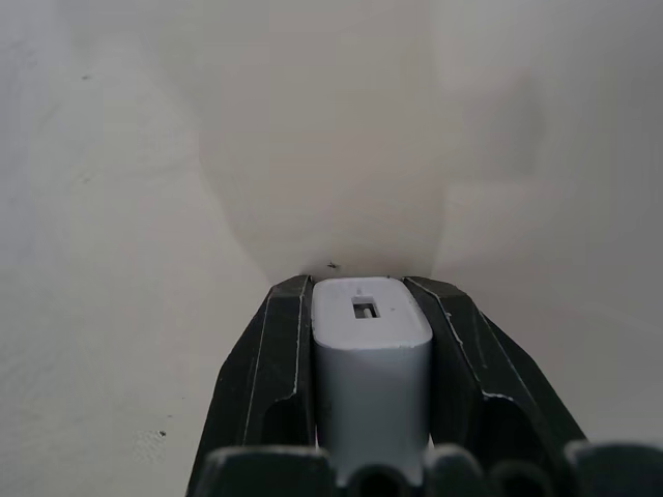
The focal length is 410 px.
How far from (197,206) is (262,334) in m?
0.044

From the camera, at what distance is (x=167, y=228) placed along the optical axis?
10.2 centimetres

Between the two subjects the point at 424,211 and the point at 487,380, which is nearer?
the point at 487,380

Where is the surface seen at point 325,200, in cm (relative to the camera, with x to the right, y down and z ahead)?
(0.0, -1.1, 10.0)

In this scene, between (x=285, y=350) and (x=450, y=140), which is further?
(x=450, y=140)

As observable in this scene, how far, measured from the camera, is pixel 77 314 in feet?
0.360

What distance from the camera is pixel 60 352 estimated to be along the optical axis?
114mm

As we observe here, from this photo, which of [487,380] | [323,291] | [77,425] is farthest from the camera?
[77,425]

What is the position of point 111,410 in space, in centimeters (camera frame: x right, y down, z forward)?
(-6.4, 4.9, 12.1)

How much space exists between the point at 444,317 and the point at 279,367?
0.031 m

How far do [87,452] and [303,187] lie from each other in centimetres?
10.7

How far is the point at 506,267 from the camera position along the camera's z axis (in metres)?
0.106

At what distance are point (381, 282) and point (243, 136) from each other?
4.6 cm

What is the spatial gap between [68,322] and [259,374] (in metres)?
0.077

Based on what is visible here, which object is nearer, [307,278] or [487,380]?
[487,380]

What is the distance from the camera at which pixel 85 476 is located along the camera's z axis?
12.9 centimetres

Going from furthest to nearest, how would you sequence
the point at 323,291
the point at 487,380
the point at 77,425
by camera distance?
the point at 77,425
the point at 323,291
the point at 487,380

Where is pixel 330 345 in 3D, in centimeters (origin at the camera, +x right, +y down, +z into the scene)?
(0.1, 1.7, 7.1)

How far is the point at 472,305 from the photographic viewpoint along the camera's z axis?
0.250 ft

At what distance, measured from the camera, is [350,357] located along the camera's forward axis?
0.070 metres

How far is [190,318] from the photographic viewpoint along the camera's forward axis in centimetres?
10.9

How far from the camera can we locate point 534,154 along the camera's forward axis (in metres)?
0.097

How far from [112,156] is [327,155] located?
52 mm
